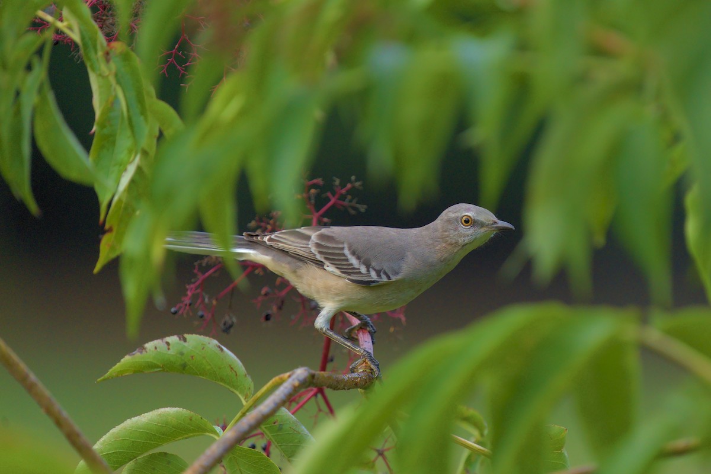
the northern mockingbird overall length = 22.2 centimeters
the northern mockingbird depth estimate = 73.3 centimeters
